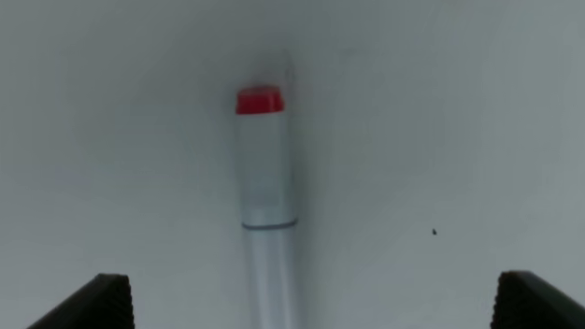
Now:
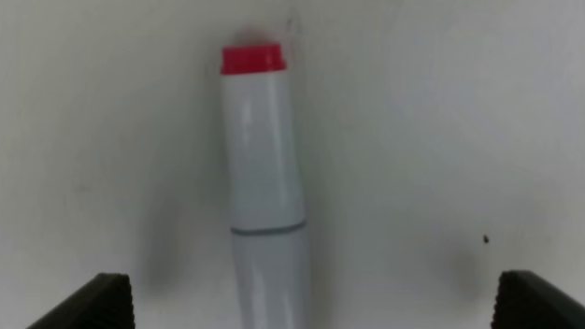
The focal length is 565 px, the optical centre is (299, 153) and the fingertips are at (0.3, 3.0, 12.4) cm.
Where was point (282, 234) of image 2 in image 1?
[281, 229]
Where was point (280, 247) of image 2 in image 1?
[279, 239]
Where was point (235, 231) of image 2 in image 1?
[244, 226]
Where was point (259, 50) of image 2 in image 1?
[264, 95]
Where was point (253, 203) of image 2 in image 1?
[257, 206]
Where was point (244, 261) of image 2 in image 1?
[251, 249]
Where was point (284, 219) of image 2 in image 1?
[282, 217]
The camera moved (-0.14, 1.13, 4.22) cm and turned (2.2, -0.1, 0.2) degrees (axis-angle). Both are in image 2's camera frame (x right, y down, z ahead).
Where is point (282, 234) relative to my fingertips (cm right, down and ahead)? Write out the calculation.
In image 1: (281, 229)
Lens distortion: small
Corrected for the turn = (281, 229) rotated by (-2.2, 0.1, -0.2) degrees = (282, 251)
Parallax in y = 251 - 234 = 17 px
Pixels from centre = 251 - 153 = 98 px
Depth = (focal length * move down - pixels from centre * move ahead) / parallax = (565 * 1.13 - 98 * 4.22) / 17 = (638.45 - 413.56) / 17 = 224.89 / 17 = 13.2 cm
Right of the camera = (x - centre x) * depth / focal length = (282 - 299) * 13.2 / 565 = -0.4 cm
Down from the camera = (y - centre y) * depth / focal length = (234 - 153) * 13.2 / 565 = 1.9 cm
Offset = (right, down, depth) - fingertips = (-0.4, 1.9, 13.2) - (0.3, 3.0, 12.4) = (-0.7, -1.1, 0.8) cm
Would closing now pinch that exact spot? maybe
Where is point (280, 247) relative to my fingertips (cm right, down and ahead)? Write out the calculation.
In image 1: (279, 239)
Lens distortion: small, but there's too little parallax to triangulate reliably
Depth ~ 12.4 cm
Right of the camera = (x - centre x) * depth / focal length = (280 - 299) * 12.4 / 565 = -0.4 cm
Down from the camera = (y - centre y) * depth / focal length = (247 - 153) * 12.4 / 565 = 2.1 cm
Offset = (right, down, depth) - fingertips = (-0.4, 2.1, 12.4) - (0.3, 3.0, 12.4) = (-0.7, -0.9, 0.0) cm
Would closing now pinch that exact spot? yes
